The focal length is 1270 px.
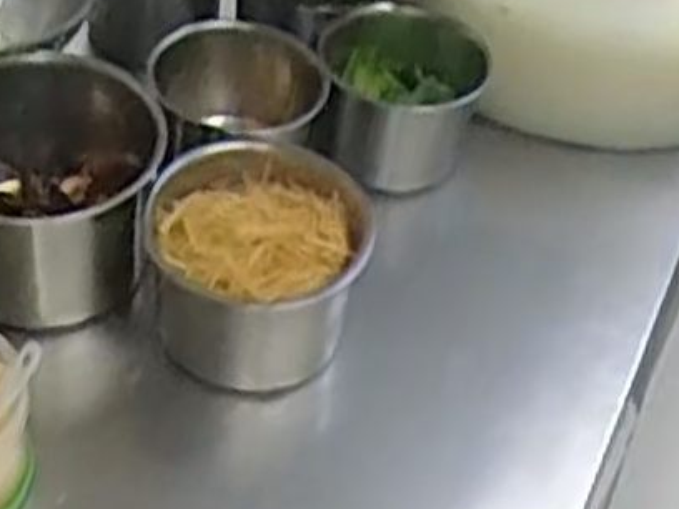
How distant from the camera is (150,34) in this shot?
0.881 m

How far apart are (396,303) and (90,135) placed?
0.721 ft

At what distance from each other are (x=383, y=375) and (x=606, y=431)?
0.443ft

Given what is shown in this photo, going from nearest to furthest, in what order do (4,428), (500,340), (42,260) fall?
(4,428) < (42,260) < (500,340)

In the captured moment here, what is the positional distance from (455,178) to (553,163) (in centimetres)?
7.0

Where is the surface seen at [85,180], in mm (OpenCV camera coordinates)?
(-160, -47, 795)

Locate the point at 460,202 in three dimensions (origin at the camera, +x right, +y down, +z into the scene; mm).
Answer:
(80, -35, 844)

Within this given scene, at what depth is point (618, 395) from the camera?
0.774 meters

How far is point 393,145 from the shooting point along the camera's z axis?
83.4cm

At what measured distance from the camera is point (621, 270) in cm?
83.3

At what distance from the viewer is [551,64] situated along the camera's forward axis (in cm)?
87.9

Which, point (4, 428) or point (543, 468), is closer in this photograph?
point (4, 428)

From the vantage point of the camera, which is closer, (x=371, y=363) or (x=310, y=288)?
(x=310, y=288)

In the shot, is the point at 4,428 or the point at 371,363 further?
the point at 371,363

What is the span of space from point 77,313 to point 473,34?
317 millimetres

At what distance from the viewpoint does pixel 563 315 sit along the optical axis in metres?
0.809

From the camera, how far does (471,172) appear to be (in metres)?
0.848

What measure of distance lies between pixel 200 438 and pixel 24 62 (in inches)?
9.61

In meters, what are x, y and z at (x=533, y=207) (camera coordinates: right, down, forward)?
(0.128, -0.031, 0.842)

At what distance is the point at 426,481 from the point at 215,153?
0.737 feet

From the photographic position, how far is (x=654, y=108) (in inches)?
36.17

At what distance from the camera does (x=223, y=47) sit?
0.813 meters

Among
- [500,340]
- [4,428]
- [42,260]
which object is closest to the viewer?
[4,428]
